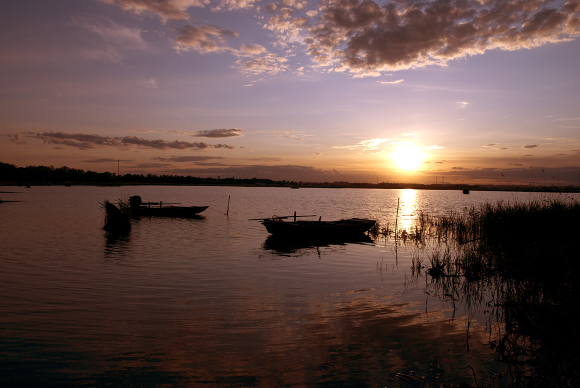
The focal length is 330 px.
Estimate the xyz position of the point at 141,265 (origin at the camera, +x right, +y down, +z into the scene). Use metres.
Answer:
(-7.13, 3.45, 15.79)

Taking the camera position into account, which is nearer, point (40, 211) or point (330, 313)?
point (330, 313)

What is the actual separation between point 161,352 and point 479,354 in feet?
21.8

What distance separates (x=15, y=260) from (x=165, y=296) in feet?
34.0

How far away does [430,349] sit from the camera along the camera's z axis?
23.5 feet

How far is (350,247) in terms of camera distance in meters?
23.0

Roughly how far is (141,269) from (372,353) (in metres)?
11.7

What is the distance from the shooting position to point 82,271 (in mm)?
14297

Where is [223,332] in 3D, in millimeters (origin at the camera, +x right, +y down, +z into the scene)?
(-1609, 3315, 7910)

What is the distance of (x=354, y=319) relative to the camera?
9000mm

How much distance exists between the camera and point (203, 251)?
2000cm

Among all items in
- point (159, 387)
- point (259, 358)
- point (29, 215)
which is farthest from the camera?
point (29, 215)

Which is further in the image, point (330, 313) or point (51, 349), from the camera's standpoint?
point (330, 313)

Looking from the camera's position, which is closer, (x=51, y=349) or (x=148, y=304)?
(x=51, y=349)

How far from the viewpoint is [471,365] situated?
6438mm

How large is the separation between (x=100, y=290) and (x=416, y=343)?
10.3 metres

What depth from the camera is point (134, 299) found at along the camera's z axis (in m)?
10.4

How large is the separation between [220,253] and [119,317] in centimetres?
1108

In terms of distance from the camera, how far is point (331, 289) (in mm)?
12367

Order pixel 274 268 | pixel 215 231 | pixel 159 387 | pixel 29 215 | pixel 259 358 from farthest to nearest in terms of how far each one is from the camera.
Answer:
pixel 29 215
pixel 215 231
pixel 274 268
pixel 259 358
pixel 159 387

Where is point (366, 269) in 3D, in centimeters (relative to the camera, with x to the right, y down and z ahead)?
(376, 371, 1622)

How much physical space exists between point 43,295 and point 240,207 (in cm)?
5407

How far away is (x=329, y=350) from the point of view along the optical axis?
7102 mm
